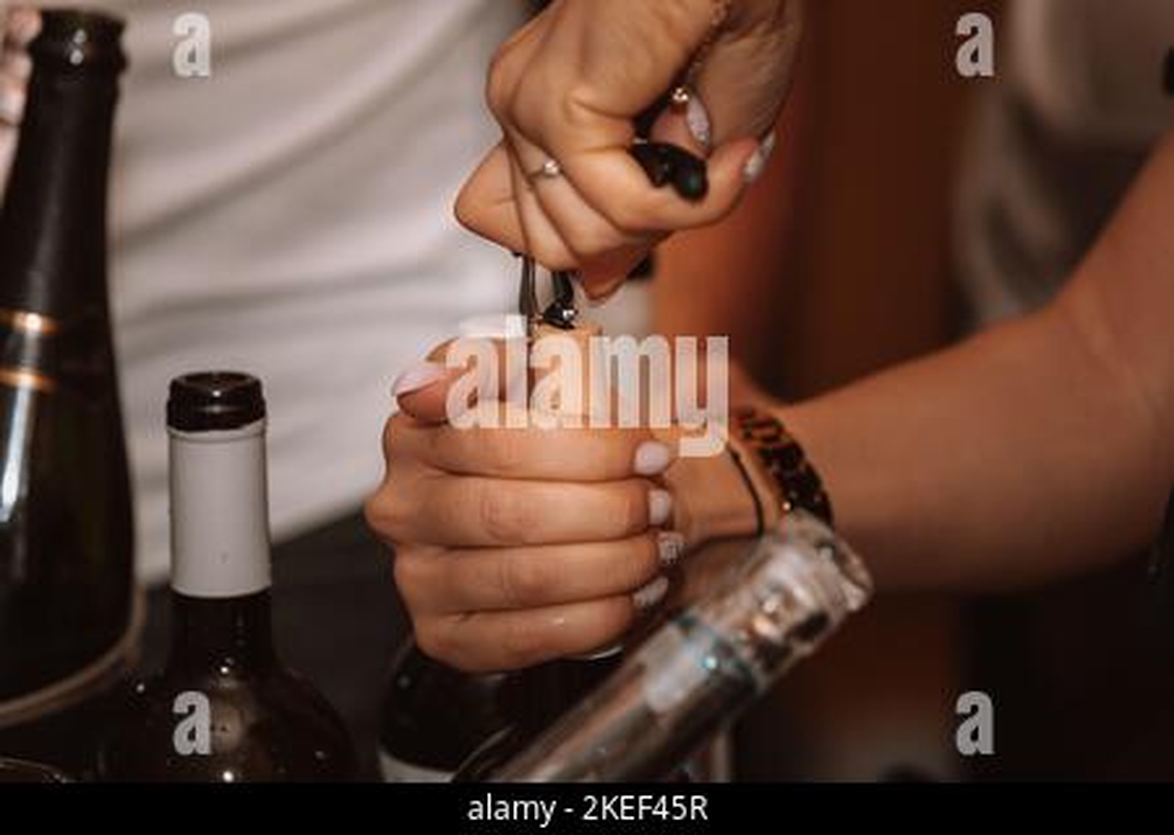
Would the spot at column 695, row 105 be more than 1700 millimeters from the camera in this shot? Answer in JSON. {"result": false}
Would the wine bottle at column 220, row 619 be more than 500 millimeters from the camera in this shot? Answer in JSON. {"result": true}
Would the black bead bracelet be more than 600 millimeters from the camera in this shot? Answer in JSON. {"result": true}
Would the spot at column 270, row 30 be more than 580 millimeters from the camera in this shot? Answer in JSON. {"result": true}
Would the spot at column 53, row 455 be more than 700 millimeters from the camera in this shot? Answer in JSON. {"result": true}
Would the spot at column 264, row 30 be more than 550 millimeters from the camera in this shot? Answer in JSON. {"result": true}
